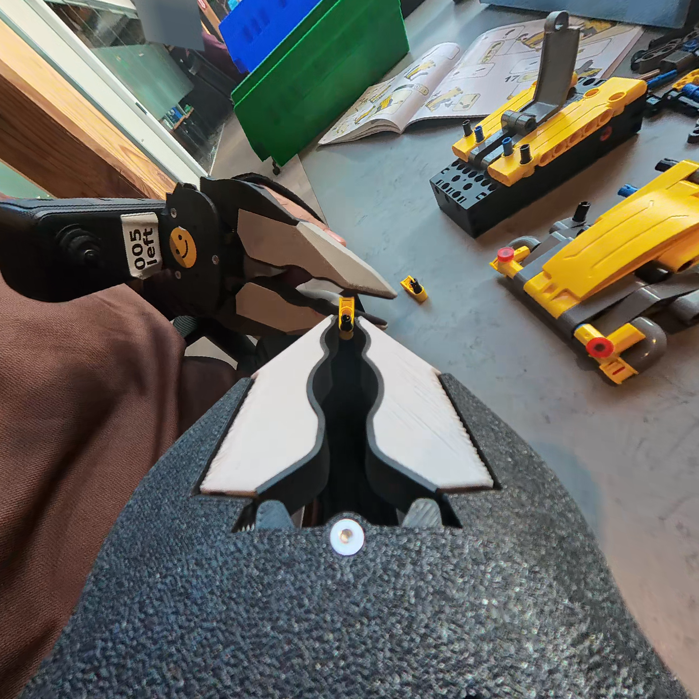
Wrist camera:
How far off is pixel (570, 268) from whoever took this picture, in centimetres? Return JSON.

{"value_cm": 12.9}

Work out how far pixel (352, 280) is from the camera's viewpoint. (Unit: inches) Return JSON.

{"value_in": 6.0}

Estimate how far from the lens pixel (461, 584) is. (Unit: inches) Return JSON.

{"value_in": 1.8}

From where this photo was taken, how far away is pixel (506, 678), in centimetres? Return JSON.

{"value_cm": 3.8}

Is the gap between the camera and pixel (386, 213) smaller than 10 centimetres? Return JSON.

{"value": false}

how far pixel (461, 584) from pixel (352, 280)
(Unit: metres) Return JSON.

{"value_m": 0.130}

